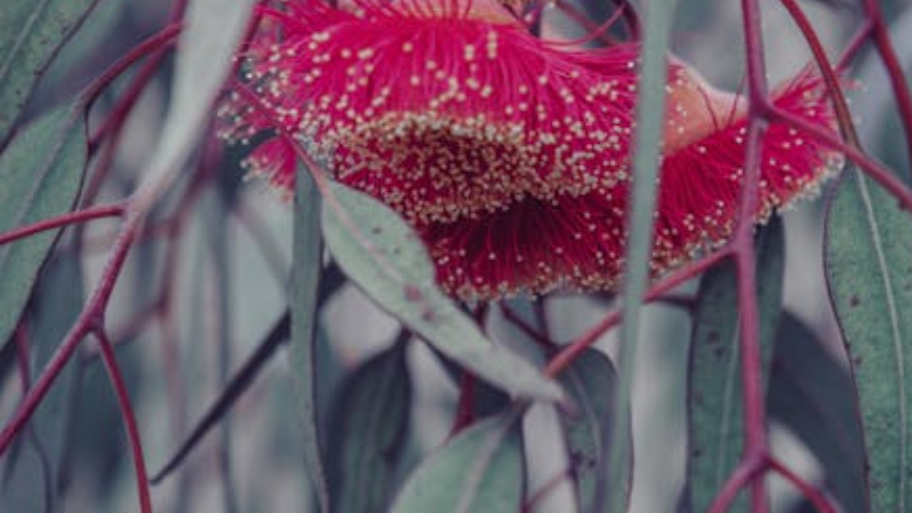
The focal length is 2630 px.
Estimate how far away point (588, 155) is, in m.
0.326
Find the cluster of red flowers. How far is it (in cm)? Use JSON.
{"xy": [467, 15], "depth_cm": 32.5}
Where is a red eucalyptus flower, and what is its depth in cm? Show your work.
Pixel: (682, 202)
Edge pixels: (444, 285), (829, 118)
Apparent span = sqrt((829 - 444)^2 + (285 - 118)^2) = 420 px
Real span: about 5.6 cm
Depth = focal length * real span / apparent span = 2630 * 5.6 / 420 = 35.1 cm
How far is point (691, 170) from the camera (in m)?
0.349
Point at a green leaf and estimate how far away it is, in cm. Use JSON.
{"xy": [887, 405], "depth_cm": 32.7}
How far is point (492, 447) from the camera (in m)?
0.297
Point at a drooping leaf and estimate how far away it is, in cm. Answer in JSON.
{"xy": [716, 470], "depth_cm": 35.1}
